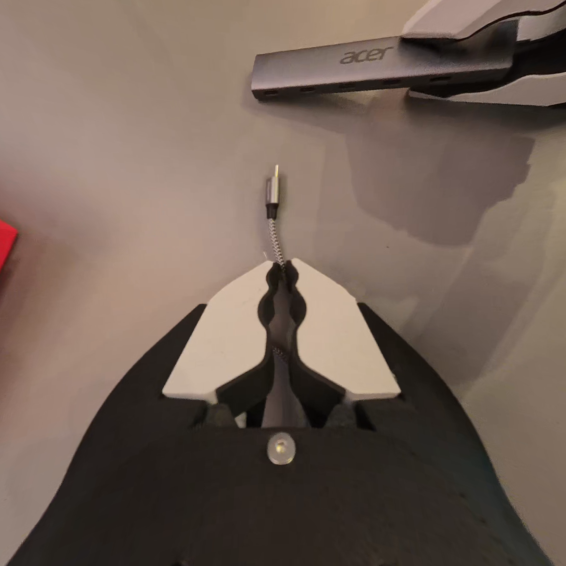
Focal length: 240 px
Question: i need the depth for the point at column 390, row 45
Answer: 4.4 in

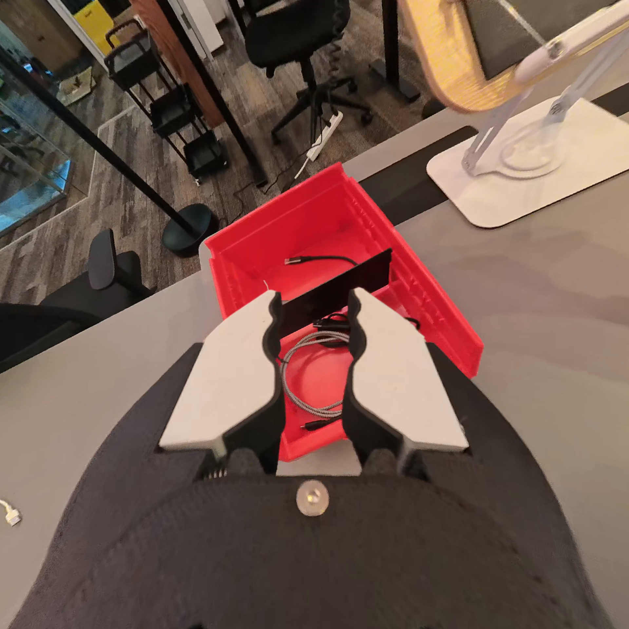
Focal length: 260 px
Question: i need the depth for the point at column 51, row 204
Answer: 102.6 in

